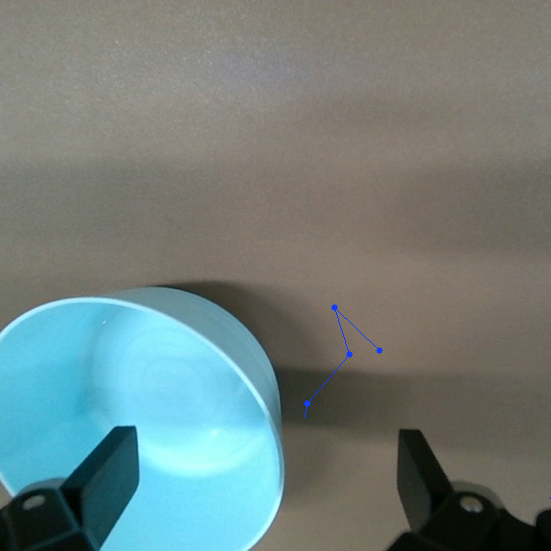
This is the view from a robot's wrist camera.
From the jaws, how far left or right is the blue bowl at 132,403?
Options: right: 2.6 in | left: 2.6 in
left: 2.6 in

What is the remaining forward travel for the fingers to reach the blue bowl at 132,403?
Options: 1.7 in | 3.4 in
1.7 in

